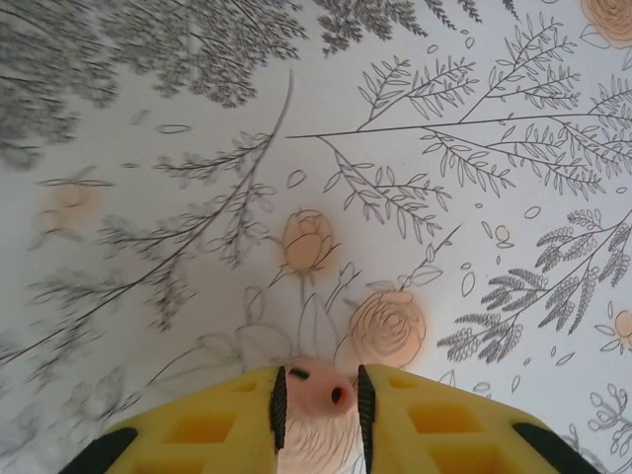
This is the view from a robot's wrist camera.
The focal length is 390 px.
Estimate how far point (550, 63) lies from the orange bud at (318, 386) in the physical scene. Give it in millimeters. Approximately 153mm.
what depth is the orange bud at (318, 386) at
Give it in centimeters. Roughly 11cm.
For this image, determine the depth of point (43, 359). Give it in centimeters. The depth is 10cm.
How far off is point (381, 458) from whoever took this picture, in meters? 0.08m, roughly.
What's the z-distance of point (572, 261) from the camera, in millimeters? About 149mm from the camera.
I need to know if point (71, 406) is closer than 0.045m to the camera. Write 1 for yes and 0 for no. 0
